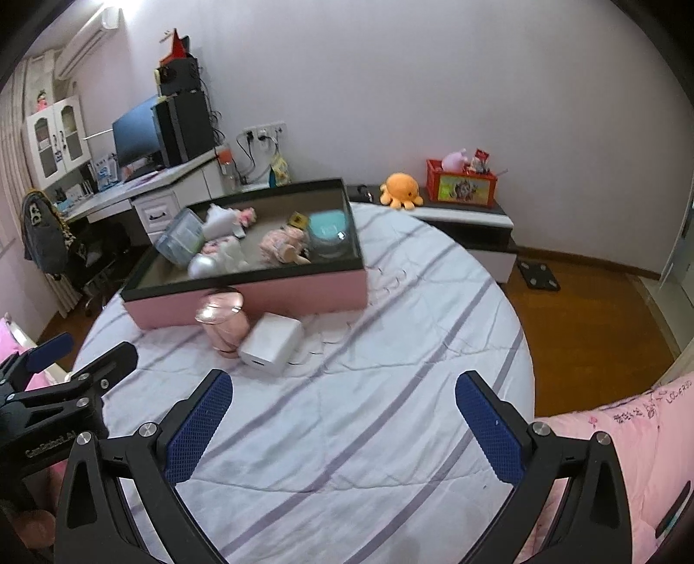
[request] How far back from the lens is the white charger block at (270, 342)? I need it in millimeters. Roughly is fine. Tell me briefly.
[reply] Maybe 219 millimetres.
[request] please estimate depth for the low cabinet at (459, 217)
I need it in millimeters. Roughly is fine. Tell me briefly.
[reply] Somewhere near 1053 millimetres.
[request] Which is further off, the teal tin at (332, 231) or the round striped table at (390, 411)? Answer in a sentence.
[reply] The teal tin is further.
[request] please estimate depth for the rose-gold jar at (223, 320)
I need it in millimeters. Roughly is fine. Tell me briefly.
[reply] Somewhere near 206 millimetres.
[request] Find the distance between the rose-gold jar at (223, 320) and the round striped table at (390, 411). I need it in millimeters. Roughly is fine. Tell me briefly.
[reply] Somewhere around 151 millimetres.
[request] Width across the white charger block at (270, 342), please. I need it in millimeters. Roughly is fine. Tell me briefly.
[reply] About 44 millimetres, judging by the image.
